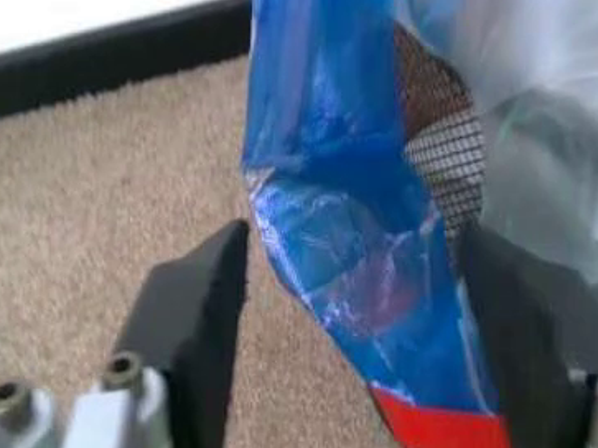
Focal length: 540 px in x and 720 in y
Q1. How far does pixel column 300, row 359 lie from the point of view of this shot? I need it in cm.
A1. 40.3 cm.

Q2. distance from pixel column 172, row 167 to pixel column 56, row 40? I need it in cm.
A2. 12.4 cm.

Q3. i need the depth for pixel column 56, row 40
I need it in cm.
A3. 46.8 cm.

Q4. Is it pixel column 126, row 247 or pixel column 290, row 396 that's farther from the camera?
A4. Pixel column 126, row 247.

